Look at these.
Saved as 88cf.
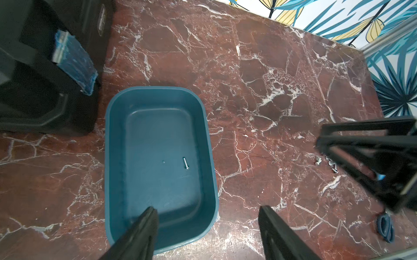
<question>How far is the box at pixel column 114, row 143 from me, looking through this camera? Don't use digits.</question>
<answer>twenty-four centimetres</answer>
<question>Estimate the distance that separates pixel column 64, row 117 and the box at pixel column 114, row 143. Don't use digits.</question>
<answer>seven centimetres</answer>
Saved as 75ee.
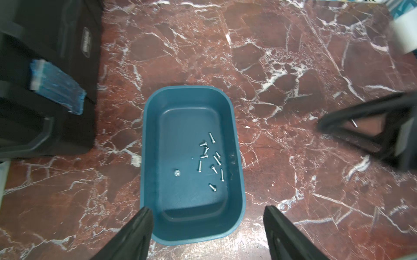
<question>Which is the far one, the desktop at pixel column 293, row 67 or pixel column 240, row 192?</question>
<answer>the desktop at pixel column 293, row 67</answer>
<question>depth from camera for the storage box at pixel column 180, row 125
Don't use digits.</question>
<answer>thirty-two centimetres</answer>
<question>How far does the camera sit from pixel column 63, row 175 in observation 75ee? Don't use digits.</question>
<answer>twenty-seven centimetres</answer>
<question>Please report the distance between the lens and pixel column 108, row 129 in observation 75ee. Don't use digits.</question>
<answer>thirty-one centimetres</answer>
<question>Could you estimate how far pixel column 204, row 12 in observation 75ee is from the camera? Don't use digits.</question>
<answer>forty-three centimetres</answer>
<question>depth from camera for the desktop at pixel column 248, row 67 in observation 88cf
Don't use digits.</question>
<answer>forty-three centimetres</answer>
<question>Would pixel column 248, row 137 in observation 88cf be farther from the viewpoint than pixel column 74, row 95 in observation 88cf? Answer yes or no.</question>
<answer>yes</answer>
